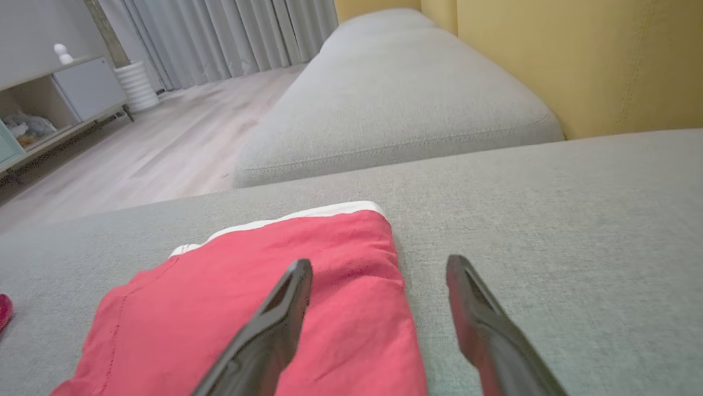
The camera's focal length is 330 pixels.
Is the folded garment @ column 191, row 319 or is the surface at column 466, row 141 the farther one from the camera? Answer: The surface at column 466, row 141
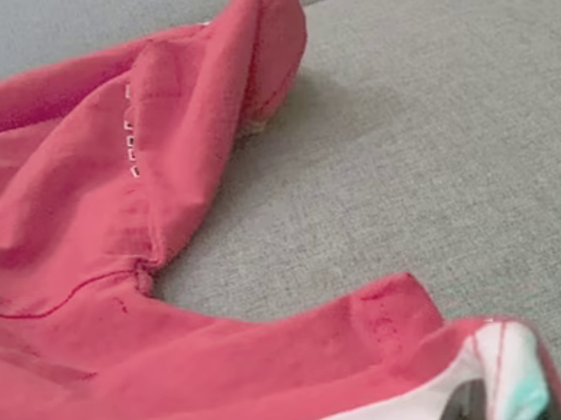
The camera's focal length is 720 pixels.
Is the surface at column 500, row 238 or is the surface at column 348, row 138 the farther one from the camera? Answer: The surface at column 348, row 138
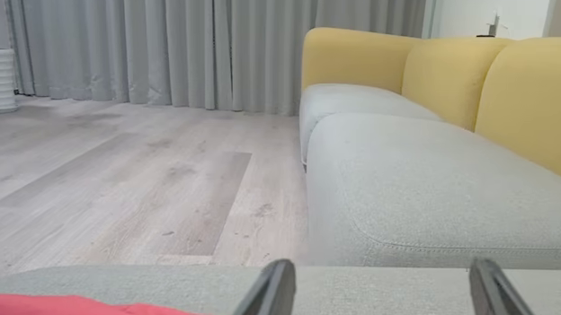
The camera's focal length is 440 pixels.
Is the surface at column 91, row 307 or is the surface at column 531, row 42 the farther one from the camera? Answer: The surface at column 531, row 42
